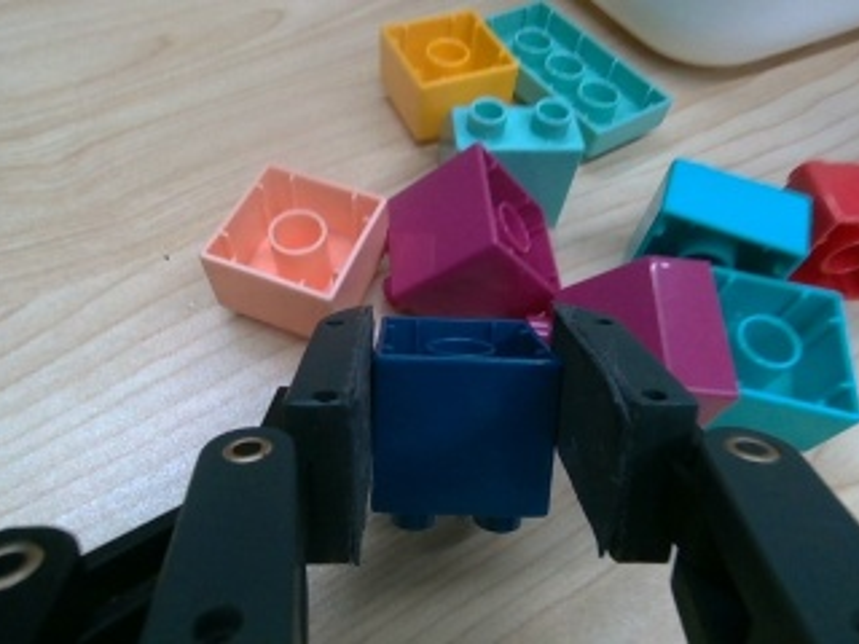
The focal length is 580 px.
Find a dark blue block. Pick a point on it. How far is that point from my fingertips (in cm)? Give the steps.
Where the fingertips would meet: at (455, 361), depth: about 11.4 cm
Dark blue block: at (465, 371), depth: about 8.8 cm
Ahead = object depth - fingertip depth = 8.8 - 11.4 = -2.6 cm
Right of the fingertips: about -0.1 cm
Down from the fingertips: about 0.0 cm
Straight-line distance = sqrt(ahead^2 + right^2 + down^2) = sqrt((-2.6)^2 + (-0.1)^2 + 0.0^2) = 2.6 cm
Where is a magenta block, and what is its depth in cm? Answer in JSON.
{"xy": [471, 245], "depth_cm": 12.6}
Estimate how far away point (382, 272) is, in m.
0.154
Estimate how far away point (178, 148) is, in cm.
17.6
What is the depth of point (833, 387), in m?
0.119
